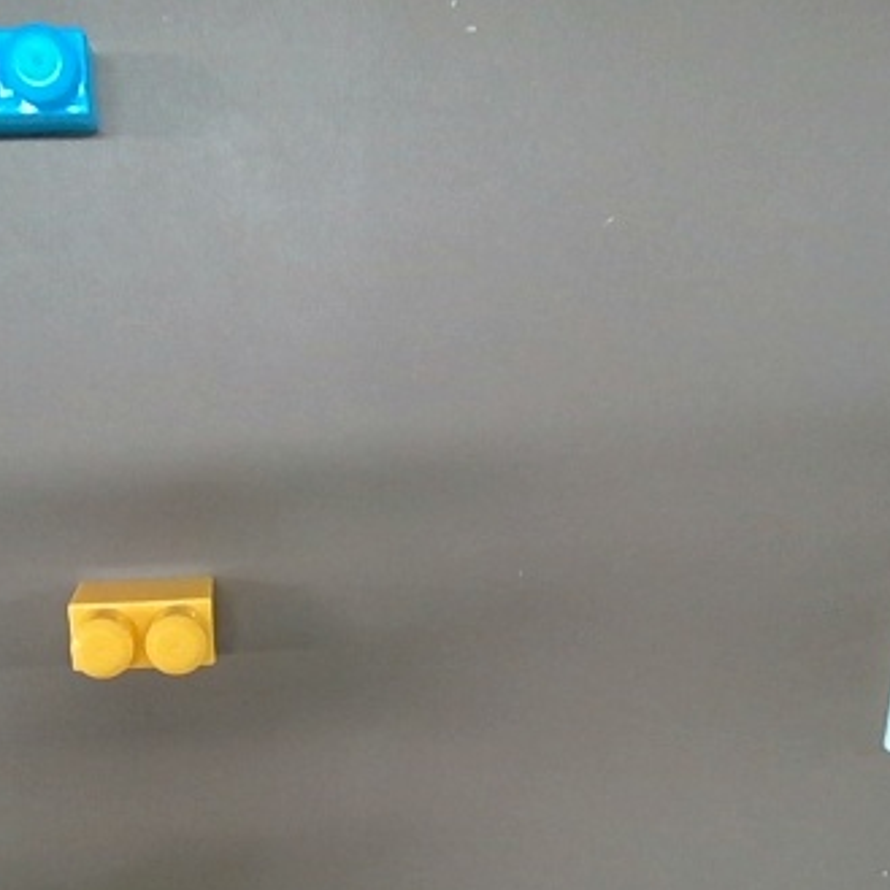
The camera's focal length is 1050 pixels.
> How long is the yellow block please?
6.0 cm
